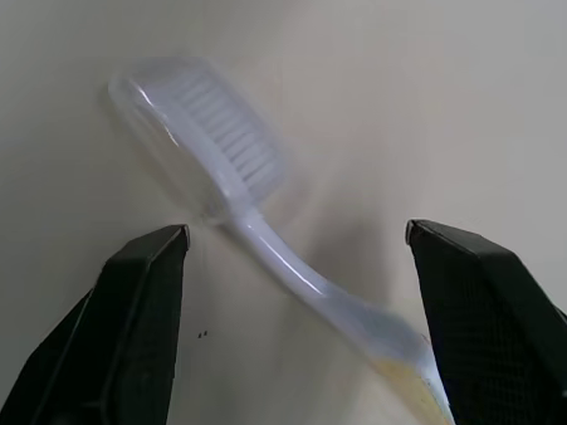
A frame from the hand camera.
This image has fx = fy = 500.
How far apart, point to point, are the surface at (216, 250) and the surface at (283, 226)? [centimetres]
1.5 cm

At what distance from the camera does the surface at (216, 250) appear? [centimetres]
10.5 cm

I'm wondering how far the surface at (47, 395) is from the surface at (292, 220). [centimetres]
6.2 cm

